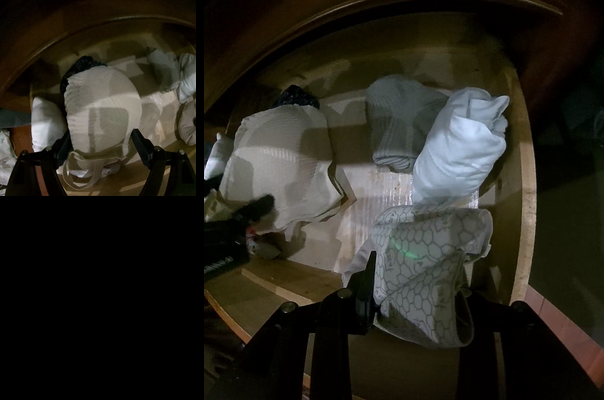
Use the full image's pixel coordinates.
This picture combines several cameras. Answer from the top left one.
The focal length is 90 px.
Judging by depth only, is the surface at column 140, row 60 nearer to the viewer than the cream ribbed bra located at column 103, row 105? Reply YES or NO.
NO

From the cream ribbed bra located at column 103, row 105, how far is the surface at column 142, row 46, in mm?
Estimated: 190 mm.

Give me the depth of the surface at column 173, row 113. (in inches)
Close to 5.5 in.

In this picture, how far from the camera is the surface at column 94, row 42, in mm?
Looks like 193 mm.

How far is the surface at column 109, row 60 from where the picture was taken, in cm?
The camera is 18.6 cm from the surface at column 109, row 60.

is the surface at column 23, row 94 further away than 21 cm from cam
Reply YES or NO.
NO

